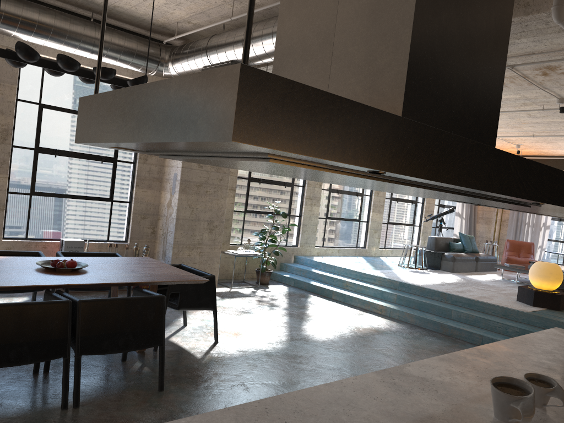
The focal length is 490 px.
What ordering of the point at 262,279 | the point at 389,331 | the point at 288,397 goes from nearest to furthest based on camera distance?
the point at 288,397 < the point at 389,331 < the point at 262,279

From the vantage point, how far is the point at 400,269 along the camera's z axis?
9804 millimetres

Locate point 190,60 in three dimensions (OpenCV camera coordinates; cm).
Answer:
(-123, -204, 658)

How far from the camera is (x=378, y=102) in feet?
3.08

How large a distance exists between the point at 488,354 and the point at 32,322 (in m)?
2.85

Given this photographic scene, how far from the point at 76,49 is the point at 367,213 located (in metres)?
7.40

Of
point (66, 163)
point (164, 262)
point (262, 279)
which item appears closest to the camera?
point (66, 163)

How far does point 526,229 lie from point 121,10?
12484 millimetres

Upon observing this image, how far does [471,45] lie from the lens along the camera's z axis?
1.03 meters

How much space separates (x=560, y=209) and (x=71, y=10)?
6.81 m

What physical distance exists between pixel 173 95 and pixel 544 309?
7661mm

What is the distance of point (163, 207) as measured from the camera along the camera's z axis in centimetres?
789

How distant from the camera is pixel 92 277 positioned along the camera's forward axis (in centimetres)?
420

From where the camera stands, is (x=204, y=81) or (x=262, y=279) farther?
(x=262, y=279)

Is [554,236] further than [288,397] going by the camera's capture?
Yes

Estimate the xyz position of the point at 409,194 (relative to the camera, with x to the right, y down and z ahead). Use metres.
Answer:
(0.38, -0.05, 1.47)

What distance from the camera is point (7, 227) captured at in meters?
6.62

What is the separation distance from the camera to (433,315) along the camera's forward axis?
23.7 ft

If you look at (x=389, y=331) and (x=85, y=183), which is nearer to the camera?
(x=389, y=331)

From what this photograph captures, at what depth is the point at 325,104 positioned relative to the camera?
660mm

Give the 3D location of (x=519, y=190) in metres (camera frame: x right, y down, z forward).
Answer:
(0.52, -0.05, 1.08)

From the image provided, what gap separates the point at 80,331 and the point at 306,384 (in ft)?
6.54

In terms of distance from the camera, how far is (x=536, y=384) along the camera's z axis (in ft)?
6.18
